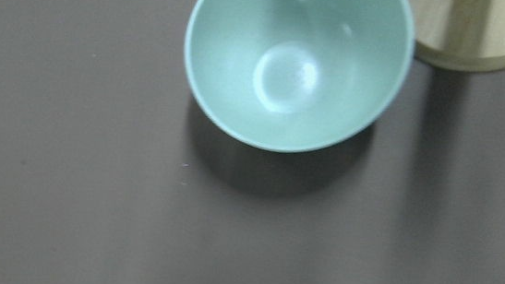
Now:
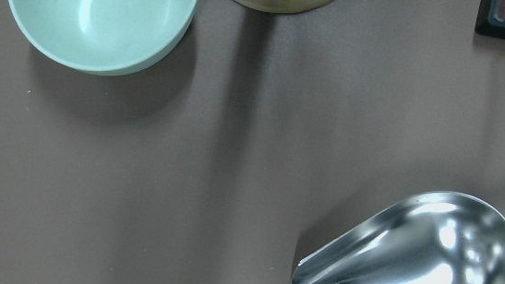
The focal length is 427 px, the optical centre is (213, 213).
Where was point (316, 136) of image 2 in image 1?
out of view
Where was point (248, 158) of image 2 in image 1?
[442, 238]
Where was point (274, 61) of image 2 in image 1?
[469, 126]
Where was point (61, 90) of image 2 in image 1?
[220, 163]
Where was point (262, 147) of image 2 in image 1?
[459, 226]
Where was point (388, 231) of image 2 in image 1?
out of view
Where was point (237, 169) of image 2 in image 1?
[429, 251]
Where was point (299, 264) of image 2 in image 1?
out of view
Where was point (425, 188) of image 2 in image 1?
out of view
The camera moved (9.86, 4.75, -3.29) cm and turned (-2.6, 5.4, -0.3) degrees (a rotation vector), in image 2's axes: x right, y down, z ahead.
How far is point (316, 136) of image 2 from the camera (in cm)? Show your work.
In image 1: out of view, so can't triangulate
Depth by eye: about 33.0 cm
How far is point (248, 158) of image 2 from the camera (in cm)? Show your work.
In image 1: (442, 238)
Lens distortion: small
Corrected for the turn = (442, 238) rotated by (2.6, -5.4, 0.3) degrees = (392, 219)
Shift in x = 392 - 248 = 144 px
Pixels from centre = 392 - 213 = 179 px
Depth = (focal length * move right - pixels from centre * move ahead) / shift = (427 * 9.86 - 179 * (-3.29)) / 144 = (4210.22 - (-588.91)) / 144 = 4799.13 / 144 = 33.3 cm
